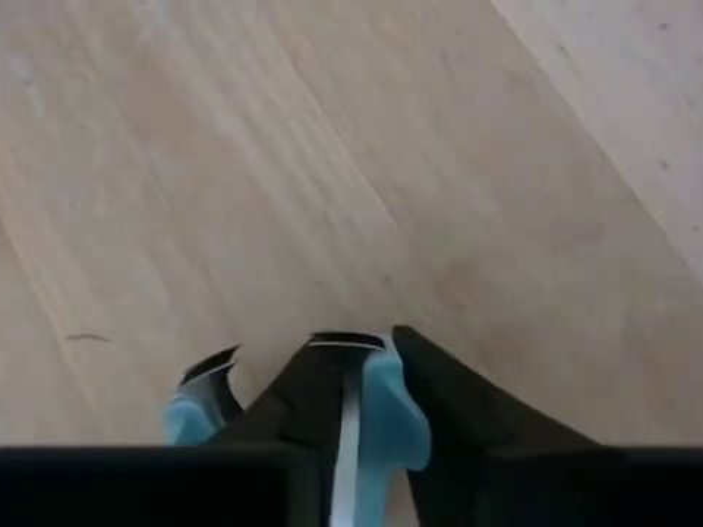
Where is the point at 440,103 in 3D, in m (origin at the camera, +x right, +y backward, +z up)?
(0.016, -0.089, 0.030)

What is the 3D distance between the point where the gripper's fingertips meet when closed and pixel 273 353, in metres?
0.03

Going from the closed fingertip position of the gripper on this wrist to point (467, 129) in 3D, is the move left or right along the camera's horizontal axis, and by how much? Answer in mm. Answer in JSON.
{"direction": "right", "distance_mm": 19}

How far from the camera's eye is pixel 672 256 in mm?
86

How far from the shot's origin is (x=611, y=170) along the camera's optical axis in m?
0.09

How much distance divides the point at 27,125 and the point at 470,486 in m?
0.11

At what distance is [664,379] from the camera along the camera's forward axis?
8.6cm

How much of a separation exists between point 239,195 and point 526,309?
0.190 ft

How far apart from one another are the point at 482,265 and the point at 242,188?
0.05 m

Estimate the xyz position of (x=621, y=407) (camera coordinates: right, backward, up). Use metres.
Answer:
(0.047, -0.087, -0.025)

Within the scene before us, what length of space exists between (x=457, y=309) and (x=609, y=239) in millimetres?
29

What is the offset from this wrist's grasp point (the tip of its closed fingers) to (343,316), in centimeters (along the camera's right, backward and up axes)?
(-0.4, 1.9, 0.9)

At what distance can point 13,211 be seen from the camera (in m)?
0.10

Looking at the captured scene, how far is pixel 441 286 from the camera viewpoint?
89 millimetres

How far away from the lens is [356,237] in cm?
9.0

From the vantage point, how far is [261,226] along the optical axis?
9.2 cm

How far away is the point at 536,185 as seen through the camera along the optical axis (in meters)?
0.09

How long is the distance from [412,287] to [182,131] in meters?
0.06

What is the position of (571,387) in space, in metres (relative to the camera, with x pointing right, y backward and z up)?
(0.039, -0.087, -0.022)

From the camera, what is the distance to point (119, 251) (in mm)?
94

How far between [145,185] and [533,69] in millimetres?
77
